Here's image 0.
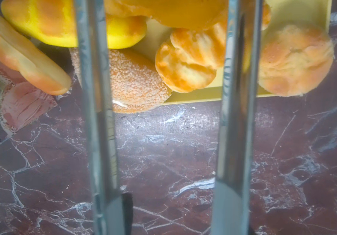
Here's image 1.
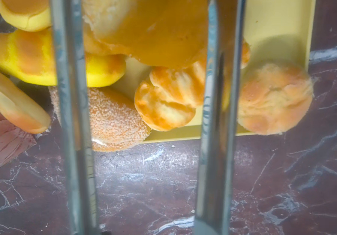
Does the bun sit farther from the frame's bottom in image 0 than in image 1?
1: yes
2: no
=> 1
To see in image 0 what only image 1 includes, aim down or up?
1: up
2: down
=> 1
